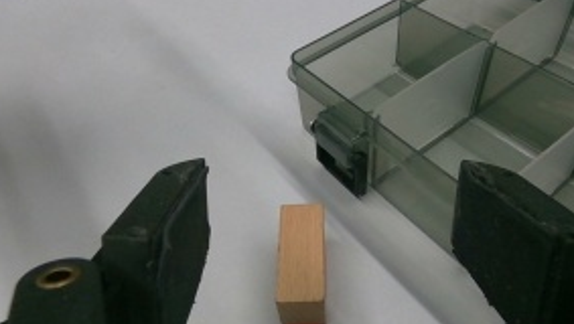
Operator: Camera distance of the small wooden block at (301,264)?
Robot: It's about 13.8 centimeters away.
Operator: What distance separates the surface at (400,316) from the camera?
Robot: Its depth is about 14.7 centimeters.
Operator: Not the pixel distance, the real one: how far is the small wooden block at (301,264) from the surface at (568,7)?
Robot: Somewhere around 17.0 centimeters.
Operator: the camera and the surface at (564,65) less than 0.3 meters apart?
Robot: yes
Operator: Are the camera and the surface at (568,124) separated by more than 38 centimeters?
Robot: no
